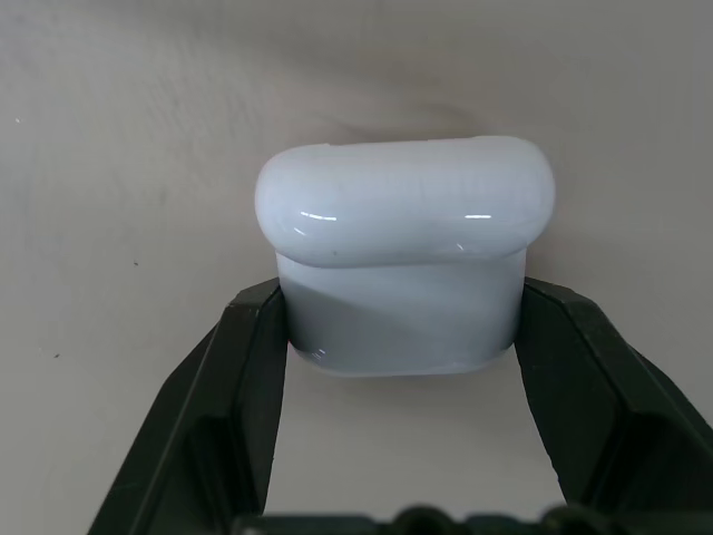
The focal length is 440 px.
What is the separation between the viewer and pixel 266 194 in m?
0.078

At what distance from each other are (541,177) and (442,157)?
1.7 cm

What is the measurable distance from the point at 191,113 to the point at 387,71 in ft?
0.144

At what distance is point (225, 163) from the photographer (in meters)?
0.098

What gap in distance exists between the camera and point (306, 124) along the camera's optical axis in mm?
94

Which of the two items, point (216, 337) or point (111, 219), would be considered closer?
point (216, 337)

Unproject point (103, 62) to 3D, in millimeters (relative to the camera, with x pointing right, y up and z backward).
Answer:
(-55, 45, -93)

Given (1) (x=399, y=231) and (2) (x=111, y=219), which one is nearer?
(1) (x=399, y=231)

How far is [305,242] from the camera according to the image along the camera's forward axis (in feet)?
0.249

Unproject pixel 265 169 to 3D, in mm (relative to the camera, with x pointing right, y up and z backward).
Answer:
(-17, 19, -82)

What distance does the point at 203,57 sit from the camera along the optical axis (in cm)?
9.2

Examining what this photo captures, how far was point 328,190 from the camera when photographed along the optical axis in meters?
0.074

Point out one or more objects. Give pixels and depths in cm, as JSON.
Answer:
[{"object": "white case", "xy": [402, 255], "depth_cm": 7.7}]

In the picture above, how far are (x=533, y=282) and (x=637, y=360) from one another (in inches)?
1.13

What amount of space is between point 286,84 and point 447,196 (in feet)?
0.148

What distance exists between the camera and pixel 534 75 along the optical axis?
8.7 centimetres

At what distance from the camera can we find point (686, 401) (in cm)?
6.2
